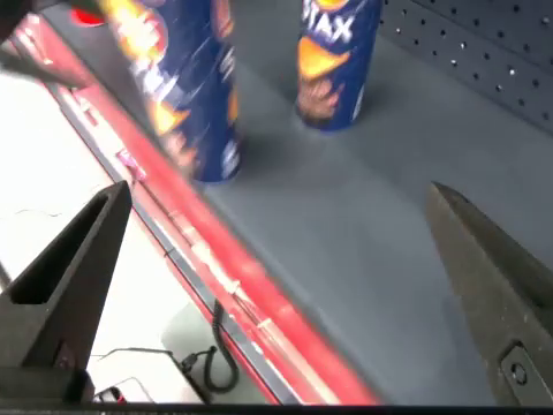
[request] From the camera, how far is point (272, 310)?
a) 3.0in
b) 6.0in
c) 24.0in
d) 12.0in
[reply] d
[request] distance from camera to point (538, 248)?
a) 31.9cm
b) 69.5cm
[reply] a
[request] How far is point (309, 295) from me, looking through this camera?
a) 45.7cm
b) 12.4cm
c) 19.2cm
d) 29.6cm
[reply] d
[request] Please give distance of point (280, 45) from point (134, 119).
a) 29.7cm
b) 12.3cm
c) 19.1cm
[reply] c
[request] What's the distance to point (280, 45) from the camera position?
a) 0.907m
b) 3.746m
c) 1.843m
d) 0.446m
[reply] d
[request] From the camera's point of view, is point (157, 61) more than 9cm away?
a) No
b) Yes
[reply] b
